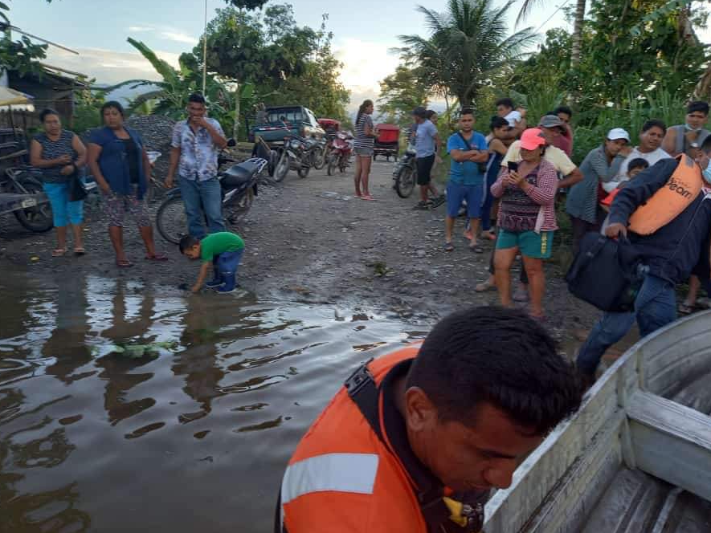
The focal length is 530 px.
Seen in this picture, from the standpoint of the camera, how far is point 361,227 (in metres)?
8.17

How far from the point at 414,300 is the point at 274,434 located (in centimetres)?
268

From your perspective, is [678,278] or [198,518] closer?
[198,518]

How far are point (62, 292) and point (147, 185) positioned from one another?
5.01 ft

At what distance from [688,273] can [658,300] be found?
0.24 meters

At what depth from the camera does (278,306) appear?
5028mm

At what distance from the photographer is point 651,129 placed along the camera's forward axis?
16.2ft

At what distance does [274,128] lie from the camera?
15032 millimetres

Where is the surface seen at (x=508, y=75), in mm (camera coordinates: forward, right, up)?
(20334, 5917, 7438)

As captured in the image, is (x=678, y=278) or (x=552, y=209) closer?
(x=678, y=278)

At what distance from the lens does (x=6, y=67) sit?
262 inches

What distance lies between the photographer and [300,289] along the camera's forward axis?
556 cm

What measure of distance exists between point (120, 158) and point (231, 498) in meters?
4.39

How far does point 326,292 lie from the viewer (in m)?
5.50

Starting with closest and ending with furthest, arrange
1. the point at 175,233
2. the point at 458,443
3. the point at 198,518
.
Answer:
the point at 458,443, the point at 198,518, the point at 175,233

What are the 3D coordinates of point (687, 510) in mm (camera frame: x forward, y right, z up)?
(2504, 1558, -1144)

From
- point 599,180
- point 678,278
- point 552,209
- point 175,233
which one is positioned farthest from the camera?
point 175,233

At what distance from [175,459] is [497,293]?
3790 millimetres

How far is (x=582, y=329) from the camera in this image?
4.75 meters

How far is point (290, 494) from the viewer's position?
2.94ft

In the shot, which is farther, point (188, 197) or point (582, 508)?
point (188, 197)

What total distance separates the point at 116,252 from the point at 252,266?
158 cm

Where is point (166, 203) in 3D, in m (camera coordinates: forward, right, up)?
(6.94, -2.50, 0.84)
